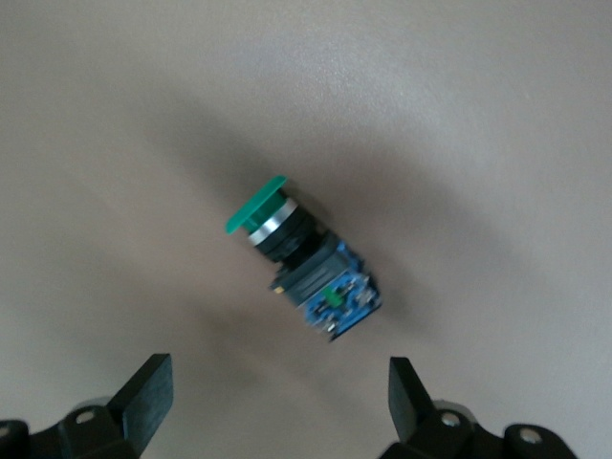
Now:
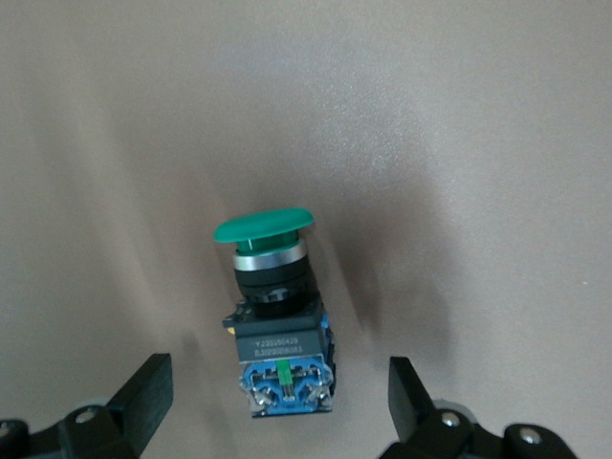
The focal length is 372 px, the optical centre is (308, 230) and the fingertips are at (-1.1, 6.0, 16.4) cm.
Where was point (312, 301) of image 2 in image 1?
[324, 237]
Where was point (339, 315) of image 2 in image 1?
[354, 235]
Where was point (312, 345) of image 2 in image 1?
[337, 266]
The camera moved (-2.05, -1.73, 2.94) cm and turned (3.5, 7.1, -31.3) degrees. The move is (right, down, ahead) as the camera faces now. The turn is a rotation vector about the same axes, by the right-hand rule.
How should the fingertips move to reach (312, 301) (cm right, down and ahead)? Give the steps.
Same point in image 1: (324, 237)
Lens distortion: small
Corrected for the turn = (324, 237) rotated by (-3.5, -7.1, 31.3) degrees = (268, 254)
Disparity in y = 254 − 301 = -47 px
Pixels from centre = 254 − 230 = 24 px
Depth = (focal length × move down − pixels from centre × move ahead) ÷ disparity = (372 × (-1.73) − 24 × 2.94) ÷ (-47) = (-643.56 − 70.56) ÷ (-47) = -714.12 ÷ (-47) = 15.2 cm
Right of the camera = (x − centre x) × depth ÷ focal length = (312 − 308) × 15.2 ÷ 372 = 0.2 cm
Down from the camera = (y − centre y) × depth ÷ focal length = (301 − 230) × 15.2 ÷ 372 = 2.9 cm
From the fingertips = (right, down, depth) − fingertips = (0.2, 2.9, 15.2) − (-1.1, 6.0, 16.4) = (1.3, -3.1, -1.2) cm
Between the fingers? no
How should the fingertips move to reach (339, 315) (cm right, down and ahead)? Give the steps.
Same point in image 1: (354, 235)
Lens distortion: small
Corrected for the turn = (354, 235) rotated by (-3.5, -7.1, 31.3) degrees = (295, 267)
Disparity in y = 267 − 315 = -48 px
Pixels from centre = 267 − 230 = 37 px
Depth = (focal length × move down − pixels from centre × move ahead) ÷ disparity = (372 × (-1.73) − 37 × 2.94) ÷ (-48) = (-643.56 − 108.78) ÷ (-48) = -752.34 ÷ (-48) = 15.7 cm
Right of the camera = (x − centre x) × depth ÷ focal length = (339 − 308) × 15.7 ÷ 372 = 1.3 cm
Down from the camera = (y − centre y) × depth ÷ focal length = (315 − 230) × 15.7 ÷ 372 = 3.6 cm
From the fingertips = (right, down, depth) − fingertips = (1.3, 3.6, 15.7) − (-1.1, 6.0, 16.4) = (2.4, -2.4, -0.7) cm
Between the fingers? no
